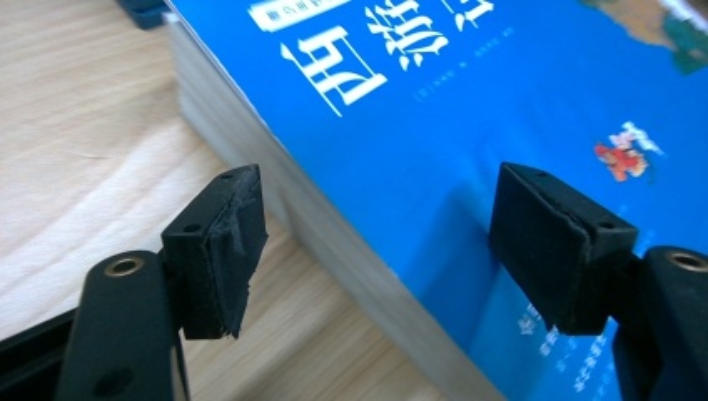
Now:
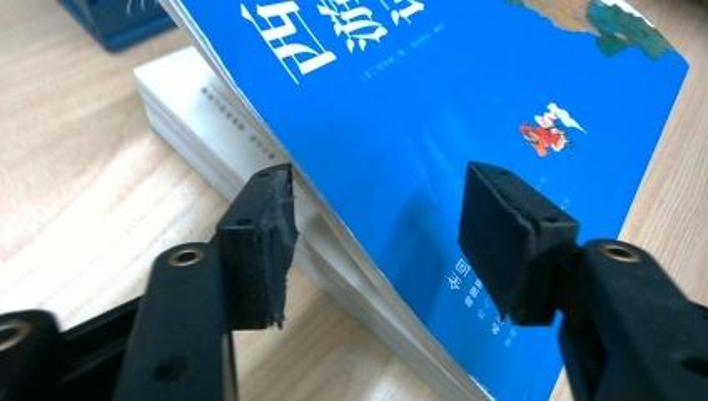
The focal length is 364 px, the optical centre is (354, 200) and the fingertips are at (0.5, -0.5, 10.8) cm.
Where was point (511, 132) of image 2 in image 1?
[584, 152]
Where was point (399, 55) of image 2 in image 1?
[461, 68]
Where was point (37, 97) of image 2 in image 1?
[55, 68]
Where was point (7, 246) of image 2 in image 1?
[8, 237]
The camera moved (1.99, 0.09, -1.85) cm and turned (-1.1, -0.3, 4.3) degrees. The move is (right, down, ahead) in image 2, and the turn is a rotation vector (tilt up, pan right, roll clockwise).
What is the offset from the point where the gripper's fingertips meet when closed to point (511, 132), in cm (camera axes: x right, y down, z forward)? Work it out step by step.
Match in image 1: (584, 152)
Lens distortion: small
Without the rotation = (584, 152) rotated by (1.1, 0.3, -4.3) degrees = (583, 127)
Parallax in x = 583 - 511 = 72 px
Pixels from centre = 583 - 354 = 229 px
Depth = (focal length * move right - pixels from centre * move ahead) / parallax = (364 * 1.99 - 229 * (-1.85)) / 72 = (724.36 - (-423.65)) / 72 = 1148.01 / 72 = 15.9 cm
Right of the camera = (x - centre x) * depth / focal length = (511 - 354) * 15.9 / 364 = 6.9 cm
Down from the camera = (y - centre y) * depth / focal length = (132 - 200) * 15.9 / 364 = -3.0 cm
Offset = (right, down, depth) - fingertips = (6.9, -3.0, 15.9) - (0.5, -0.5, 10.8) = (6.4, -2.5, 5.1) cm
Is that point where the fingertips would close? no
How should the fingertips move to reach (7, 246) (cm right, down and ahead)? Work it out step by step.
Match in image 1: (8, 237)
Lens distortion: small, but the point shifts too little to triangulate reliably
Depth by eye: about 12.2 cm
Right of the camera = (x - centre x) * depth / focal length = (7 - 354) * 12.2 / 364 = -11.6 cm
Down from the camera = (y - centre y) * depth / focal length = (246 - 200) * 12.2 / 364 = 1.5 cm
Offset = (right, down, depth) - fingertips = (-11.6, 1.5, 12.2) - (0.5, -0.5, 10.8) = (-12.1, 2.0, 1.4) cm
Is that point where the fingertips would close? no
